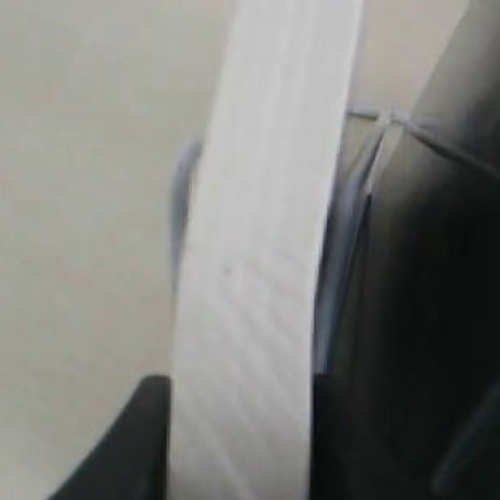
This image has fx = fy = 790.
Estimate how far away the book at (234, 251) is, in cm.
9.3
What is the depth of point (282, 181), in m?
0.095
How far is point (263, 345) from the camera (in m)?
0.090
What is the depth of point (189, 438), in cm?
8.7
